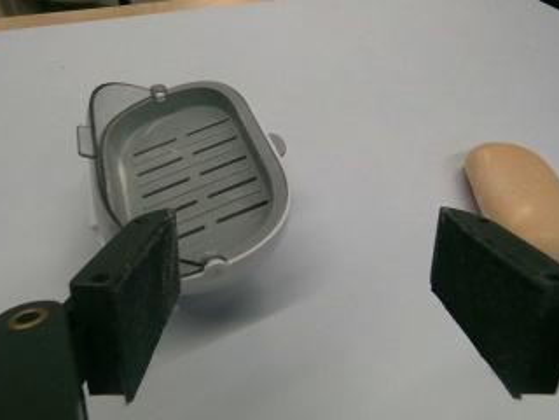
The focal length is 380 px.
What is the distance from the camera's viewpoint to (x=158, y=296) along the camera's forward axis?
8.4 cm

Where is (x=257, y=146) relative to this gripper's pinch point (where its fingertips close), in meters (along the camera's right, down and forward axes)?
(-0.017, -0.039, 0.073)

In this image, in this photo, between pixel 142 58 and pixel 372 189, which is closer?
pixel 372 189

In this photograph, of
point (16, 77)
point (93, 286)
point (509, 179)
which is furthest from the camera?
point (16, 77)

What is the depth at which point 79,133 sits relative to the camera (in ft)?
0.518

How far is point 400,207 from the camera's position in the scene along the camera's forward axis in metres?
0.246

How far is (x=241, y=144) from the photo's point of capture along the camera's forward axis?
0.204 metres

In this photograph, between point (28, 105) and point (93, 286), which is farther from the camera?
point (28, 105)

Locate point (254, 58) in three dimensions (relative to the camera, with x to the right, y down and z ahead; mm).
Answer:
(-23, -139, 347)

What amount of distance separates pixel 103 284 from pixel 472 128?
319mm

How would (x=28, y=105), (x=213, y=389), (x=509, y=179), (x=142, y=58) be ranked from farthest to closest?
(x=142, y=58)
(x=28, y=105)
(x=509, y=179)
(x=213, y=389)

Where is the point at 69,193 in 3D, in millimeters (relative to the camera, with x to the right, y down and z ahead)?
(-126, -10, 222)

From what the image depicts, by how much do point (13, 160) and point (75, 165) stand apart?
40 mm

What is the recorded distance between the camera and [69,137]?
254 mm

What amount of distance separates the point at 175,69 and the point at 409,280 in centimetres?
25.3

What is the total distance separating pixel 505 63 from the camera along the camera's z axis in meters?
0.393

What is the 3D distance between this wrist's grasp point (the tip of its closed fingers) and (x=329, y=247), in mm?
108

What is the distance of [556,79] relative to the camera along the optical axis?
0.382 metres

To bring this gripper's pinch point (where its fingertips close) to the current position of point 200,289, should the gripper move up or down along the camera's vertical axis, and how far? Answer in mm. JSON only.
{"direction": "down", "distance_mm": 26}

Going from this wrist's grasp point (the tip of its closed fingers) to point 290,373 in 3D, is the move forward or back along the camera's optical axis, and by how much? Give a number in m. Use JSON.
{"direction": "forward", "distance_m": 0.057}

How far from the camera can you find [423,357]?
0.598ft

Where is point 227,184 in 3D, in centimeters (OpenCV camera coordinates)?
(-2.6, -1.3, 19.0)

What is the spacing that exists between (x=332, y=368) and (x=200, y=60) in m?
0.277

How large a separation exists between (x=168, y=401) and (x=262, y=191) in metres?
0.100

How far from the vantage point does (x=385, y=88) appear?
336mm

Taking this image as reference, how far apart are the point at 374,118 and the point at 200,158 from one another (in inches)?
6.42

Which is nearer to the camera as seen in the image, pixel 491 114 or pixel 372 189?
pixel 372 189
